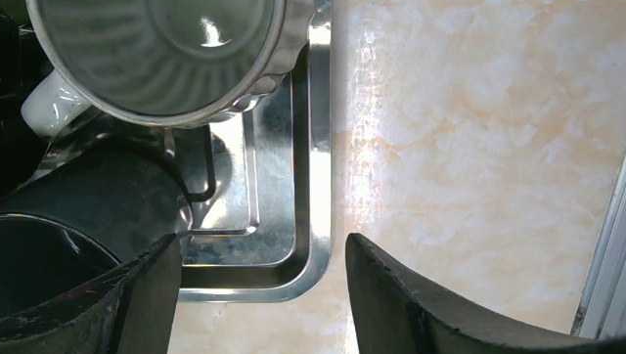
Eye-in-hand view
Input: Can you tell me which is farther away, the surface at (431, 118) or the surface at (168, 112)?
1. the surface at (168, 112) 2. the surface at (431, 118)
Output: 2.
Input: Ranking the surface at (92, 19) and the surface at (566, 40) by distance from the camera, which comes out farther?
1. the surface at (566, 40) 2. the surface at (92, 19)
Output: 1.
Input: Next: depth of the surface at (476, 18) minus depth of the surface at (109, 329).
1. 13.5 cm 2. 23.6 cm
Output: 1.
Input: Check whether the distance from the camera to the surface at (479, 38) is below 40 cm.
1. No 2. Yes
Output: 2.
Input: Estimate the real-world distance between the surface at (109, 329) and the surface at (479, 38).
1. 11.8 cm 2. 6.8 cm 3. 20.6 cm 4. 3.9 cm
Output: 3.
